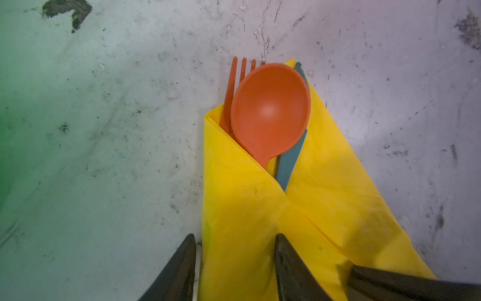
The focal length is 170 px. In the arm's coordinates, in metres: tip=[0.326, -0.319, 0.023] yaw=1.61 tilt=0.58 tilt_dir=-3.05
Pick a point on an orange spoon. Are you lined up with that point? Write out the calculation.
Orange spoon: at (270, 111)
Going straight down, the gripper lands at: (234, 246)
Error right in the image ≈ 0.021 m
Error up in the image ≈ 0.068 m
Image right, in the arm's axes = (cos(yaw), sin(yaw)) = (cos(1.61), sin(1.61)) = (-0.039, 0.999)
Image up, in the arm's axes = (-sin(yaw), cos(yaw)) = (-0.999, -0.039)
Move = error right × image right + error up × image up = 0.021 × (-0.039, 0.999) + 0.068 × (-0.999, -0.039) = (-0.069, 0.018) m
New position = tip + move = (0.326, -0.319) + (-0.069, 0.018) = (0.257, -0.301) m
Length of the move = √((-0.069)² + 0.018²) = 0.071 m
Lined up (within 0.02 m)? 0.071 ≥ 0.02, so no
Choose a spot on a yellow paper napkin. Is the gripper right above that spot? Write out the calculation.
Yellow paper napkin: at (242, 208)
Going straight down, the gripper lands at: (234, 246)
Error right in the image ≈ 0.004 m
Error up in the image ≈ 0.021 m
Image right, in the arm's axes = (cos(yaw), sin(yaw)) = (cos(1.61), sin(1.61)) = (-0.039, 0.999)
Image up, in the arm's axes = (-sin(yaw), cos(yaw)) = (-0.999, -0.039)
Move = error right × image right + error up × image up = 0.004 × (-0.039, 0.999) + 0.021 × (-0.999, -0.039) = (-0.021, 0.003) m
New position = tip + move = (0.326, -0.319) + (-0.021, 0.003) = (0.305, -0.316) m
Length of the move = √((-0.021)² + 0.003²) = 0.021 m
Lined up (within 0.02 m)? 0.021 ≥ 0.02, so no
